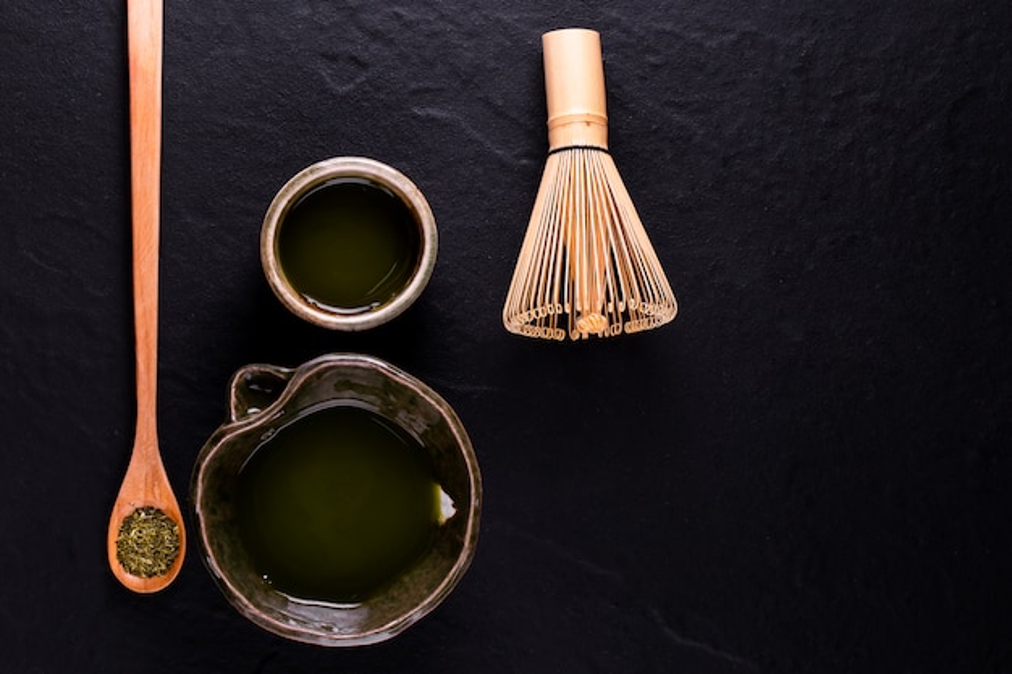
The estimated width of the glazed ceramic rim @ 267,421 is 0.101 meters.
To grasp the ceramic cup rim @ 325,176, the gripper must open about 0.063 meters.
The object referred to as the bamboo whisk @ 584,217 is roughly 0.112 meters long.
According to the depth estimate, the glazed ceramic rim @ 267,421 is 0.682 meters from the camera.
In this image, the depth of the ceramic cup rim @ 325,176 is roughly 0.691 meters.
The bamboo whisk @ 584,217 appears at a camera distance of 0.708 meters.
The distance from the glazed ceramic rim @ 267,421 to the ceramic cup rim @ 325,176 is 0.089 meters.
